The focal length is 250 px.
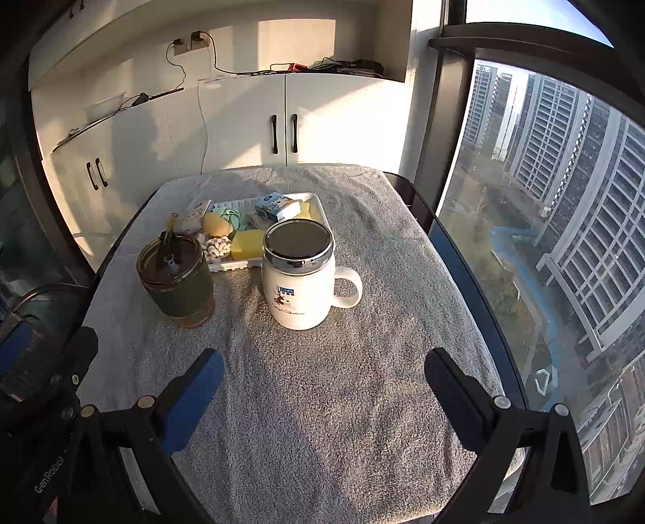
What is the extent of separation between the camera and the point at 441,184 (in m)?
0.76

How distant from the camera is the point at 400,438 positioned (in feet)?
0.74

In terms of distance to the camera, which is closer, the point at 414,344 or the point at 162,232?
the point at 162,232

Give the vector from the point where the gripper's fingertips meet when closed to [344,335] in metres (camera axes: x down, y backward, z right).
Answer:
(0.035, -0.185, 0.026)

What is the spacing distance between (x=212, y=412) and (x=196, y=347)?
0.308ft

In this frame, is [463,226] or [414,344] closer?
[414,344]

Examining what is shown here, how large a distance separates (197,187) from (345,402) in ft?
2.10

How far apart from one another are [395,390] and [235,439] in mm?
193

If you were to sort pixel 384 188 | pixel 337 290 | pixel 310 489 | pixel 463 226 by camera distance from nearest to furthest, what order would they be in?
pixel 310 489, pixel 337 290, pixel 384 188, pixel 463 226

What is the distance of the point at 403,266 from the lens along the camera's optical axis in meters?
0.41

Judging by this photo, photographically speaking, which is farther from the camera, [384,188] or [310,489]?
[384,188]

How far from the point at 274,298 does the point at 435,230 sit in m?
0.40

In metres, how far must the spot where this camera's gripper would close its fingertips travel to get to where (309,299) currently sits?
0.15

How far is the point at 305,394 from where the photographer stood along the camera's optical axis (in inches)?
10.32

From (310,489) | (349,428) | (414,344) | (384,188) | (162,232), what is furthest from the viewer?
(384,188)

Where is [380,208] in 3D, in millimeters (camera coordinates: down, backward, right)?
(-159, -527, 128)

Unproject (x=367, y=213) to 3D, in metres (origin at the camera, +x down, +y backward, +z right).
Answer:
(-0.141, -0.506, 0.094)

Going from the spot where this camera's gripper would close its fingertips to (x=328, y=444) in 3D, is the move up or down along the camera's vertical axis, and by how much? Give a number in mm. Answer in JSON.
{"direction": "down", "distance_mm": 139}

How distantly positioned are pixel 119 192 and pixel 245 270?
2.636 feet

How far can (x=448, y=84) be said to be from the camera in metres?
0.49

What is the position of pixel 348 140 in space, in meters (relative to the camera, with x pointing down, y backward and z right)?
(-0.447, -0.700, 0.079)

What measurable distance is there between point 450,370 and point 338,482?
0.21m

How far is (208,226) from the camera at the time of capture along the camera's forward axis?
0.37m

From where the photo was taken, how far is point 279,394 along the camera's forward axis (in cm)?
25.9

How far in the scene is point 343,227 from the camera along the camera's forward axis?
1.547 feet

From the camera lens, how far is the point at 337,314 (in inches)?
13.26

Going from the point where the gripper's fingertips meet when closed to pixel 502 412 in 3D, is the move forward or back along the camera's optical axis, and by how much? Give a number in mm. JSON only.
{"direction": "back", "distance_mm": 74}
